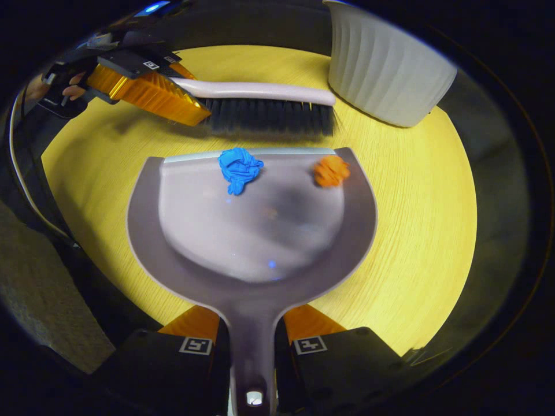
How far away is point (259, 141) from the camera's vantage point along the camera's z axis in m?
0.239

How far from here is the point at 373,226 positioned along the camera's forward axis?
0.142m

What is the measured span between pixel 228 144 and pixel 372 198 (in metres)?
0.194

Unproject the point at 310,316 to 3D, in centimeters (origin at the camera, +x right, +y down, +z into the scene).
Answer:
(2.5, 8.0, 10.1)

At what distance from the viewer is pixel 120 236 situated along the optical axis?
0.182m

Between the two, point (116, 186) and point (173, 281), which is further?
point (116, 186)

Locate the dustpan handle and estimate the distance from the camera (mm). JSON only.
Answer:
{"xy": [252, 323], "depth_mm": 94}

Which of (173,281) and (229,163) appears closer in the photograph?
(173,281)

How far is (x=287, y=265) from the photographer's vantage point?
16.5 centimetres

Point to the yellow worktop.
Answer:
(417, 230)

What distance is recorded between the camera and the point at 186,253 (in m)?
0.158

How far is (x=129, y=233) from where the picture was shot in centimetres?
11.6

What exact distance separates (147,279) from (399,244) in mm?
312

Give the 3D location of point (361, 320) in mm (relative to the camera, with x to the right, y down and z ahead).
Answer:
(106, 147, 163)

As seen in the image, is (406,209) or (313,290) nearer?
(313,290)

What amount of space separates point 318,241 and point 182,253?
0.134 metres

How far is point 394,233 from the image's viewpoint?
7.58 inches

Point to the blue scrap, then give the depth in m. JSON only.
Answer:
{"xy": [239, 169], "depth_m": 0.174}

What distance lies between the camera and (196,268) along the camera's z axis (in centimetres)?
15.0

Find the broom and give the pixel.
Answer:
[269, 104]

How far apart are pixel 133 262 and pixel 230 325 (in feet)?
0.577

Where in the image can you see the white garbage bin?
(381,75)
